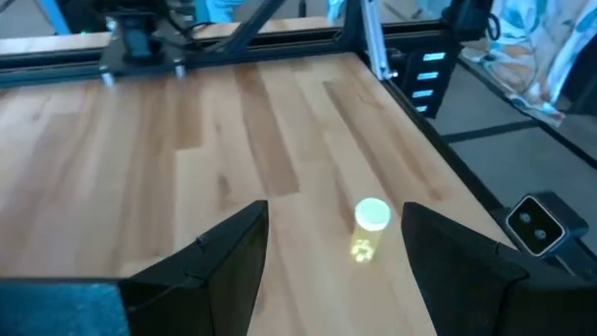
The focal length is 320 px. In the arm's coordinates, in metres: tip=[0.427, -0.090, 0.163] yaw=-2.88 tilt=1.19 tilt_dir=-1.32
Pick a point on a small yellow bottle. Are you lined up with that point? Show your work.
Small yellow bottle: at (369, 227)
Where the gripper would land if it went straight down: below the picture
Offset right in the picture ≈ 0.037 m
Offset up in the picture ≈ 0.083 m
Picture right, in the arm's axes = (cos(yaw), sin(yaw)) = (cos(-2.88), sin(-2.88)) = (-0.966, -0.259)
Picture up, in the arm's axes = (-sin(yaw), cos(yaw)) = (0.259, -0.966)
Move = offset right × picture right + offset up × picture up = 0.037 × (-0.966, -0.259) + 0.083 × (0.259, -0.966) = (-0.014, -0.090) m
New position = tip + move = (0.427, -0.090) + (-0.014, -0.090) = (0.413, -0.180) m
Distance to move = √((-0.014)² + (-0.090)²) = 0.091 m
Lined up (within 0.02 m)? 0.091 ≥ 0.02, so no
